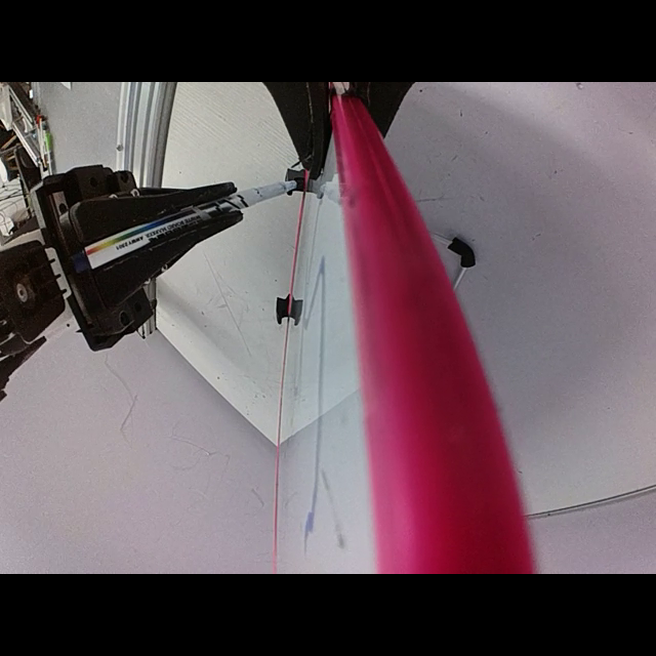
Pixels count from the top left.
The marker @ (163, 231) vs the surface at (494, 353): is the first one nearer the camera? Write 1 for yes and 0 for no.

1

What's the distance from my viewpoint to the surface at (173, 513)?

23.4 in

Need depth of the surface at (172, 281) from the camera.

21.6 in

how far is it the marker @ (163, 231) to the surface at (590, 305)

11.4 in

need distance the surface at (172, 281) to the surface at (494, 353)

19.9 in

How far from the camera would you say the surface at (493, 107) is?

7.1 in

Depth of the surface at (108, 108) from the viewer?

14.1 in

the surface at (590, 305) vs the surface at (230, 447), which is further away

the surface at (230, 447)

